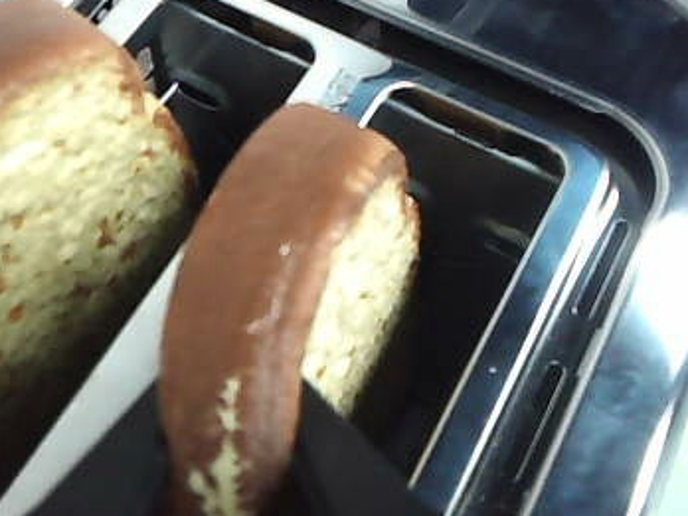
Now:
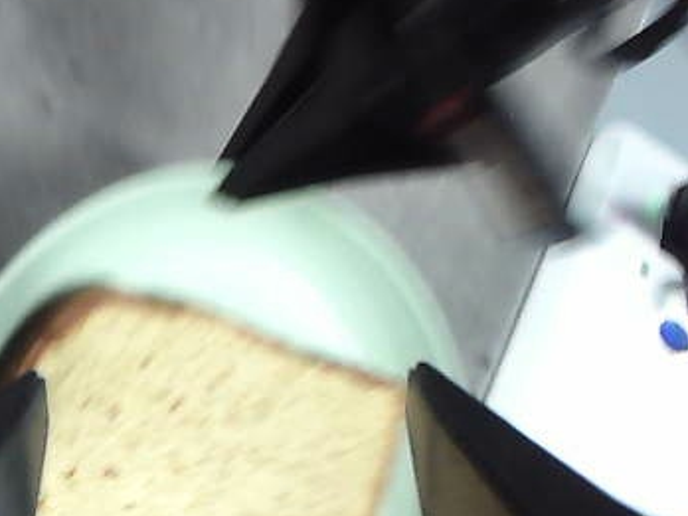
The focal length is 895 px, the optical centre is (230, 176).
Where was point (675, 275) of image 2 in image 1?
out of view
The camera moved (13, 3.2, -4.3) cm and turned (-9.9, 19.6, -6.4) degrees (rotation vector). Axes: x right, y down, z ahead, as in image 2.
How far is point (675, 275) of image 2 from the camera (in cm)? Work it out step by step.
In image 1: out of view, so can't triangulate
Depth: about 51.1 cm
